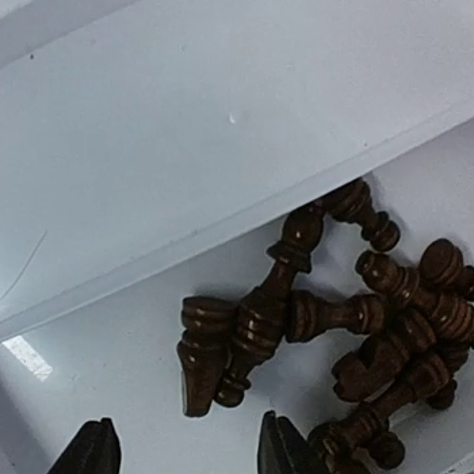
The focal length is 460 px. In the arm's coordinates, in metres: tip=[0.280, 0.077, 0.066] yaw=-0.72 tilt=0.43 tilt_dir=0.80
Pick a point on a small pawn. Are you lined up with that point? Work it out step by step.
Small pawn: pixel (347, 205)
Spot straight below the gripper: (181, 374)
Error right in the picture ≈ 0.052 m
Error up in the picture ≈ 0.050 m
Picture right, in the arm's axes = (cos(yaw), sin(yaw)) = (cos(-0.72), sin(-0.72)) = (0.752, -0.659)
Picture up, in the arm's axes = (-sin(yaw), cos(yaw)) = (0.659, 0.752)
Move = error right × picture right + error up × picture up = 0.052 × (0.752, -0.659) + 0.050 × (0.659, 0.752) = (0.072, 0.003) m
Target = tip + move = (0.280, 0.077) + (0.072, 0.003) = (0.352, 0.080) m
Distance to move = √(0.072² + 0.003²) = 0.072 m
Lined up (within 0.02 m)? 0.072 ≥ 0.02, so no
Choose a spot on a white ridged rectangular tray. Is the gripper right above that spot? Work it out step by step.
White ridged rectangular tray: pixel (103, 77)
Spot straight below the gripper: (181, 374)
Error right in the picture ≈ -0.022 m
Error up in the picture ≈ 0.092 m
Picture right, in the arm's axes = (cos(yaw), sin(yaw)) = (cos(-0.72), sin(-0.72)) = (0.752, -0.659)
Picture up, in the arm's axes = (-sin(yaw), cos(yaw)) = (0.659, 0.752)
Move = error right × picture right + error up × picture up = -0.022 × (0.752, -0.659) + 0.092 × (0.659, 0.752) = (0.044, 0.084) m
Target = tip + move = (0.280, 0.077) + (0.044, 0.084) = (0.324, 0.161) m
Distance to move = √(0.044² + 0.084²) = 0.095 m
Lined up (within 0.02 m)? 0.095 ≥ 0.02, so no
